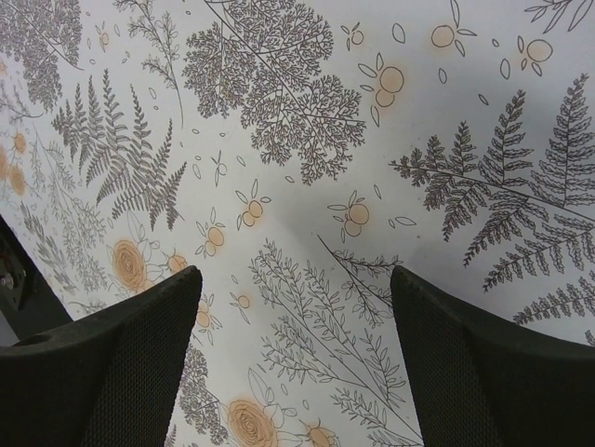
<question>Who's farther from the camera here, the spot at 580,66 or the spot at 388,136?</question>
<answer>the spot at 388,136</answer>
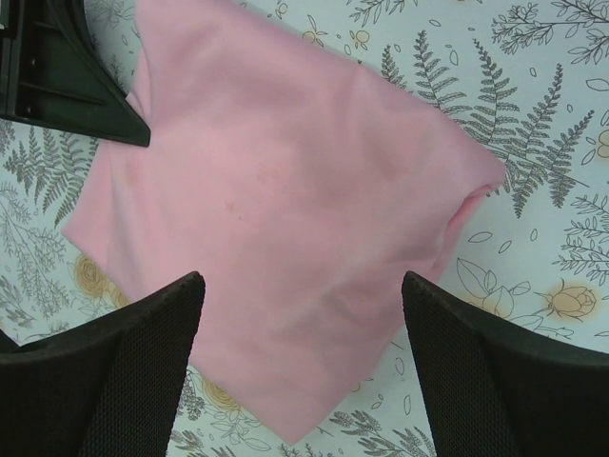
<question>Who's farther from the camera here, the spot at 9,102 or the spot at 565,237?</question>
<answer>the spot at 9,102</answer>
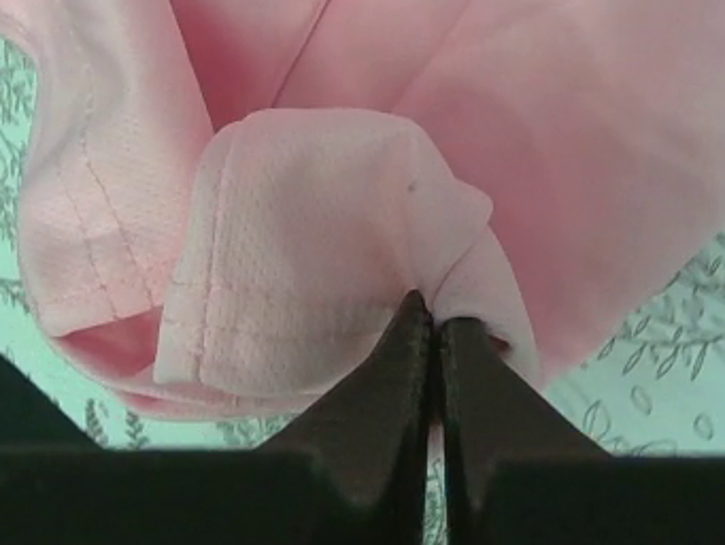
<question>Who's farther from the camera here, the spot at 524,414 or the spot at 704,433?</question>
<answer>the spot at 704,433</answer>
